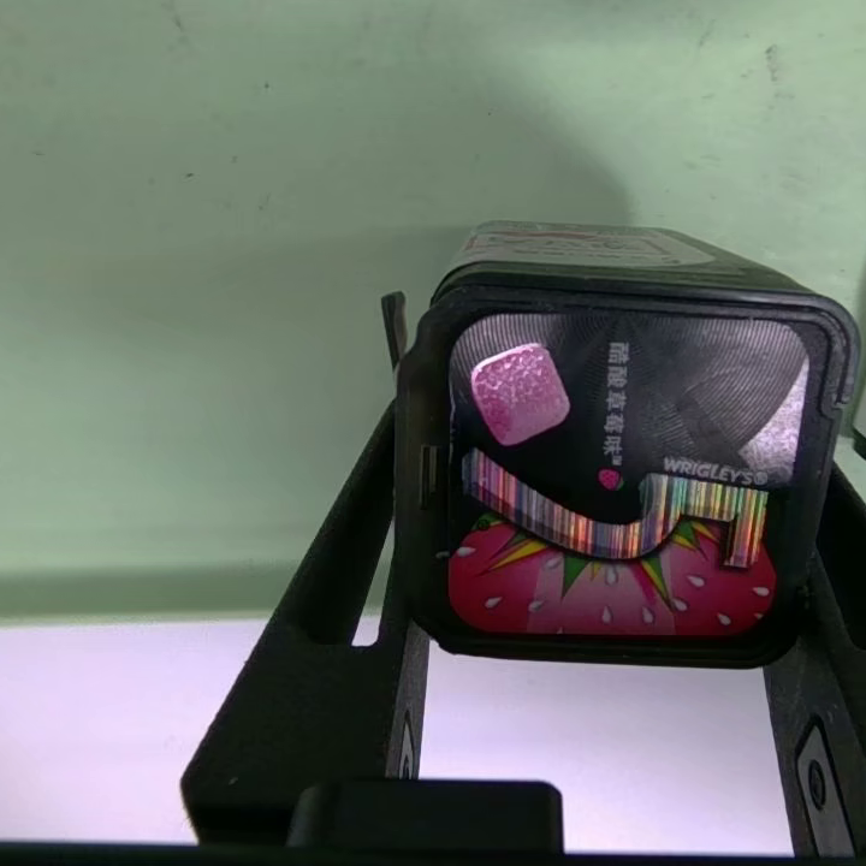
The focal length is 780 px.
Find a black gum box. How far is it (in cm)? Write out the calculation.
Location: (622, 380)
Edge pixels: (397, 432), (832, 457)
Span in the image = sqrt((832 - 397)^2 + (457 - 432)^2) = 436 px
True span ≈ 5.0 cm
Depth = focal length * true span / span in the image = 780 * 5.0 / 436 = 8.9 cm
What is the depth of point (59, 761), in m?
0.212
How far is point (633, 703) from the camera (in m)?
0.208
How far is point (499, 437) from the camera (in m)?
0.090
